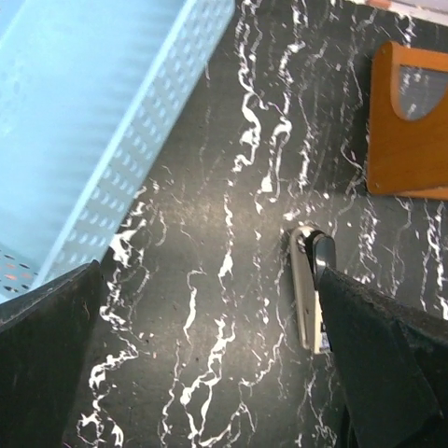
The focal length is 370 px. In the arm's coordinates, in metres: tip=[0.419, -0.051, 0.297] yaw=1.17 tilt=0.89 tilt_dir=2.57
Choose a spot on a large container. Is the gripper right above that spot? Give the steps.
Large container: pixel (6, 158)
Going straight down, the gripper lands at: (161, 242)
Gap right in the picture ≈ -0.153 m
Gap up in the picture ≈ 0.083 m
Picture right, in the arm's axes = (cos(yaw), sin(yaw)) = (cos(1.17), sin(1.17)) = (0.390, 0.921)
Picture up, in the arm's axes = (-sin(yaw), cos(yaw)) = (-0.921, 0.390)
Move = gap right × picture right + gap up × picture up = -0.153 × (0.390, 0.921) + 0.083 × (-0.921, 0.390) = (-0.136, -0.109) m
Goal = tip + move = (0.419, -0.051) + (-0.136, -0.109) = (0.283, -0.160) m
Length of the move = √((-0.136)² + (-0.109)²) = 0.174 m
Lined up (within 0.02 m)? 0.174 ≥ 0.02, so no
